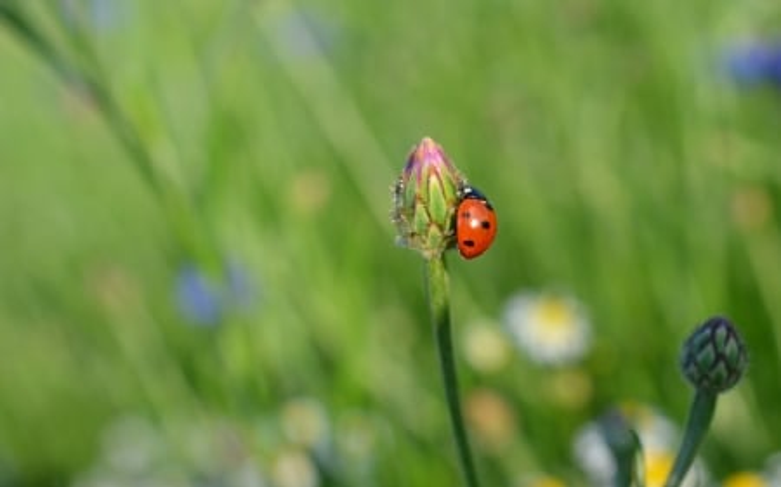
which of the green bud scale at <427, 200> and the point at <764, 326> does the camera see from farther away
the point at <764, 326>
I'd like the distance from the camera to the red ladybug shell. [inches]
10.5 inches
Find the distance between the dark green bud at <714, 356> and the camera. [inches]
10.9 inches
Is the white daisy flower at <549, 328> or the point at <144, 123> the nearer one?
the point at <144, 123>
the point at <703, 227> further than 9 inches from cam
yes
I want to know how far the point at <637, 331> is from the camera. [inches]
21.8 inches
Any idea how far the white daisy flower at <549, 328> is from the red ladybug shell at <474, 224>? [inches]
10.7 inches
